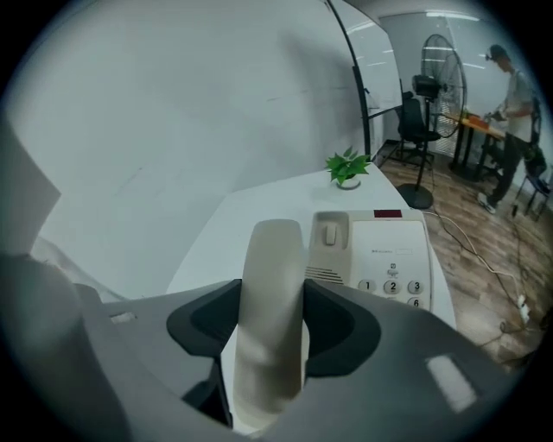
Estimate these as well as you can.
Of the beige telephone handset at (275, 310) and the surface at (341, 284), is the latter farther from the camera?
Yes.
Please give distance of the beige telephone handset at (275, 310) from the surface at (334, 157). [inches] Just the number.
14.2
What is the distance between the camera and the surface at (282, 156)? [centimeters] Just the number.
68.9
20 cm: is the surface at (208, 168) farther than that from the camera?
Yes.
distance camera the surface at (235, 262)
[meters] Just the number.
0.269
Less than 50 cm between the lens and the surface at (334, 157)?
Yes.
